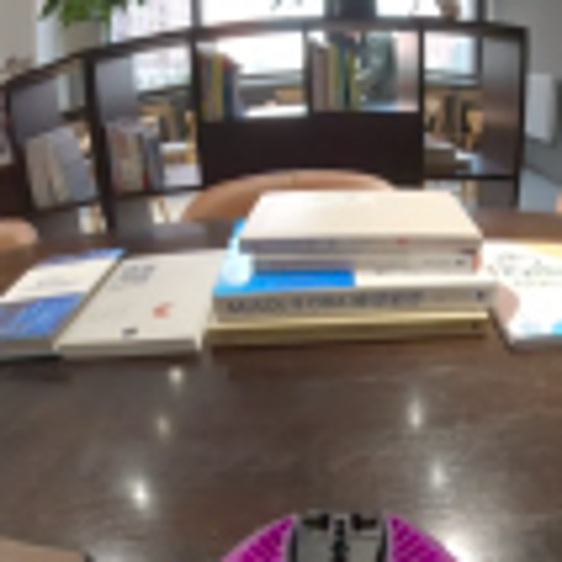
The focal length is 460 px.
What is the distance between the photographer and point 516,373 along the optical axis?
358mm

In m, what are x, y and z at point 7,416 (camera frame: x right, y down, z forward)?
(-0.263, 0.116, 0.368)

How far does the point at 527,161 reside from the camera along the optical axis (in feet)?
15.38

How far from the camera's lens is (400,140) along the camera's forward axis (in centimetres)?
148.7

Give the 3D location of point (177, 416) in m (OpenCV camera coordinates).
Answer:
(-0.085, 0.106, 0.356)

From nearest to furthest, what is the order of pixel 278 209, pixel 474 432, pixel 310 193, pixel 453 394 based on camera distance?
pixel 474 432 → pixel 453 394 → pixel 278 209 → pixel 310 193

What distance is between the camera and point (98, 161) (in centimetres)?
160.9

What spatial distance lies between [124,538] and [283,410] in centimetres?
15.7

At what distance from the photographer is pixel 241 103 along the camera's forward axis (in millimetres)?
1660

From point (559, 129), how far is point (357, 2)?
3.53 meters

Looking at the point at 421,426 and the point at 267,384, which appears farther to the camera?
the point at 267,384

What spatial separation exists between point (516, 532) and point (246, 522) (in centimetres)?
16.8

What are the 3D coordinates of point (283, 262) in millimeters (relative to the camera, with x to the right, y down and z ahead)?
(2, -19, 457)

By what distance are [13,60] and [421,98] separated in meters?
5.94

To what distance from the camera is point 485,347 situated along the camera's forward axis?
1.313ft

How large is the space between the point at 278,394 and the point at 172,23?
6.33m

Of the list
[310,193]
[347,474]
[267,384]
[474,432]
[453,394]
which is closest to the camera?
[347,474]

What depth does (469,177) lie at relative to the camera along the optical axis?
1542mm

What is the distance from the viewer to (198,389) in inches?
15.18

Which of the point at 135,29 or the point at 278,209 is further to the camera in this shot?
the point at 135,29

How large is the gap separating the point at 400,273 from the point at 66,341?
1.137 feet

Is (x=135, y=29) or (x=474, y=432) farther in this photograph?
(x=135, y=29)

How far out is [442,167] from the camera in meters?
1.57
